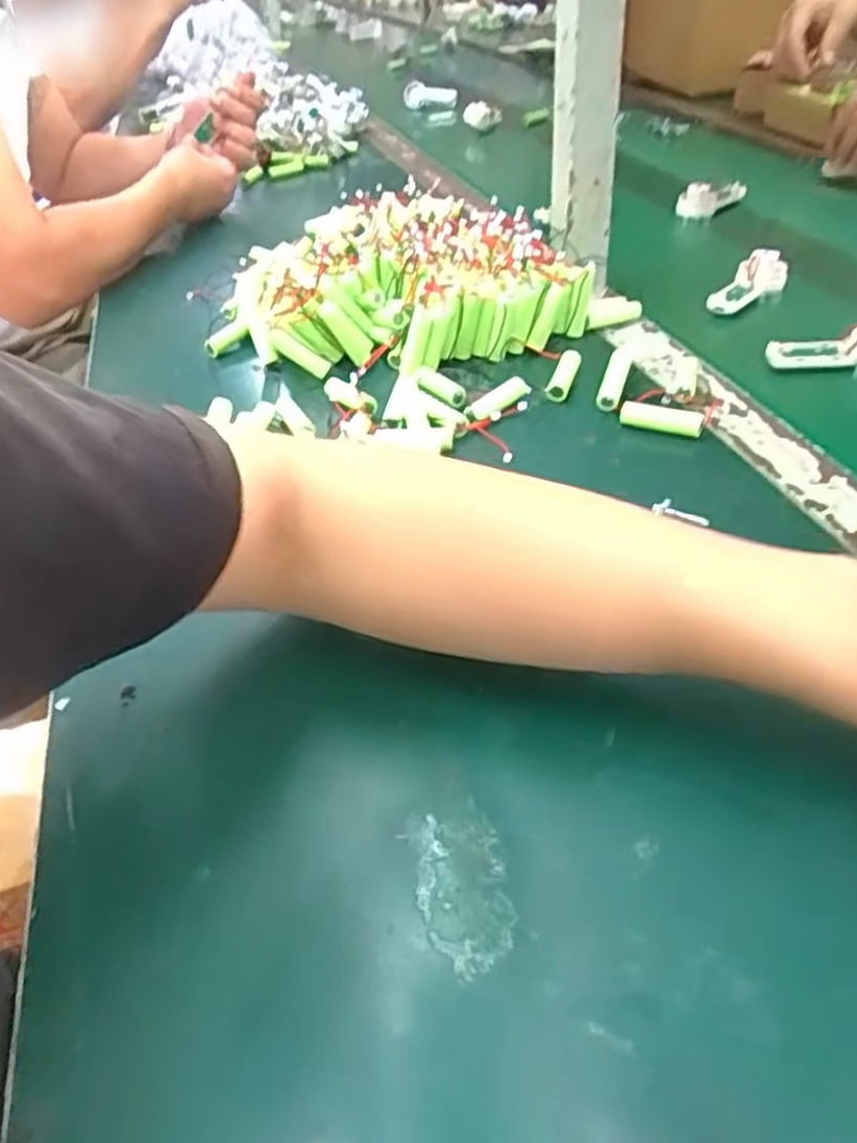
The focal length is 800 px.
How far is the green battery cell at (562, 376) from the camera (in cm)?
55.3
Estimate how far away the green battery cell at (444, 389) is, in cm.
55.0
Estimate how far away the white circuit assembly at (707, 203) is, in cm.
87.1
